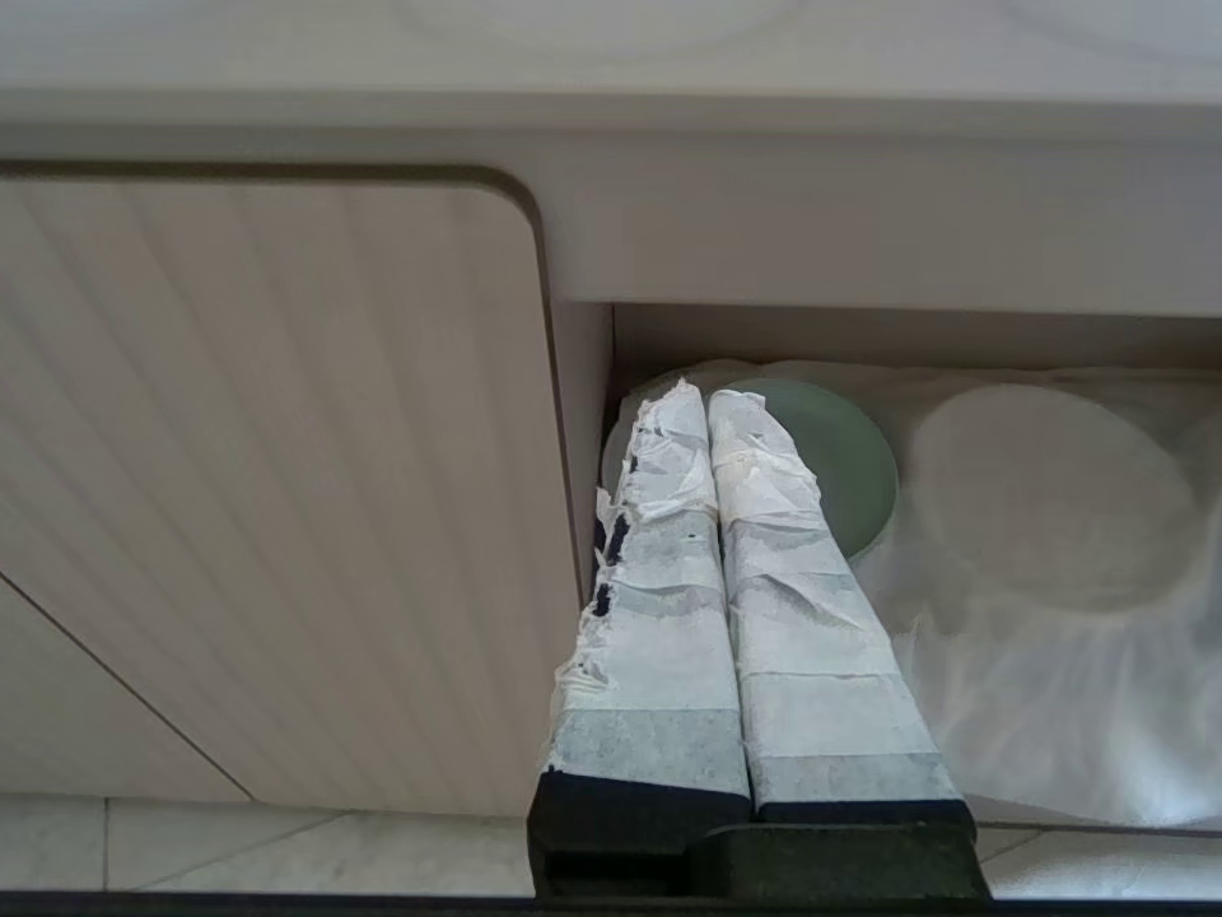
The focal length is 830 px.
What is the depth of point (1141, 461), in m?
0.698
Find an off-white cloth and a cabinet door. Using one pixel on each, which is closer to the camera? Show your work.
Off-white cloth: pixel (1094, 637), depth ≈ 61.3 cm
Cabinet door: pixel (178, 484), depth ≈ 45.2 cm
Depths: 45.2 < 61.3
Closer: cabinet door
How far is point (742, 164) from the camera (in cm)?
29.5
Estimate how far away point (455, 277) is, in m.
0.334
